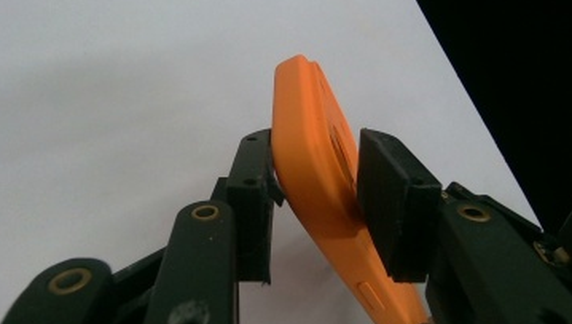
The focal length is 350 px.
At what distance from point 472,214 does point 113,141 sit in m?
0.173

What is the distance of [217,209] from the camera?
72mm

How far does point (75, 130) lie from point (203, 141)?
0.069 meters

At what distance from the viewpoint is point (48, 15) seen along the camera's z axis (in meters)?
0.182

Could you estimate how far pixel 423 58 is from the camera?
0.409 meters

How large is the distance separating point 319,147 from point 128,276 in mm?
52

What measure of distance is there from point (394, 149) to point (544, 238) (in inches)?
6.10

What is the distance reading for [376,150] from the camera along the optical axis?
3.47 inches

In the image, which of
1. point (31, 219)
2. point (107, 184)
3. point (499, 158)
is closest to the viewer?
point (31, 219)

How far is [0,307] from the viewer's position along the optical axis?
13.7cm

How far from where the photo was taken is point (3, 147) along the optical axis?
0.153 metres

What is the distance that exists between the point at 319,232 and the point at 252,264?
24mm

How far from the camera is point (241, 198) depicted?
0.076 meters

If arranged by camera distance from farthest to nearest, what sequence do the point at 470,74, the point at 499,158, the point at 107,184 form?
the point at 470,74
the point at 499,158
the point at 107,184

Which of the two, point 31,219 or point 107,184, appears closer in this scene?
point 31,219

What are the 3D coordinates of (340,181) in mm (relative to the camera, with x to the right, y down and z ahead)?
(14, 5, 92)

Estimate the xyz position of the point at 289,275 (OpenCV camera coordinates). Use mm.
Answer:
(2, 71, 218)

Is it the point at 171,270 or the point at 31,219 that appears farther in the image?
the point at 31,219

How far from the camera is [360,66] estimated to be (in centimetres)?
33.4

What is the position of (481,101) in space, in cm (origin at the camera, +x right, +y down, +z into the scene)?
(31.6, -9.8, 55.7)

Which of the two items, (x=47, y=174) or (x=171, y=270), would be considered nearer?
(x=171, y=270)

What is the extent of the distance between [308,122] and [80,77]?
0.494 ft

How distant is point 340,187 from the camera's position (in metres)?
0.092
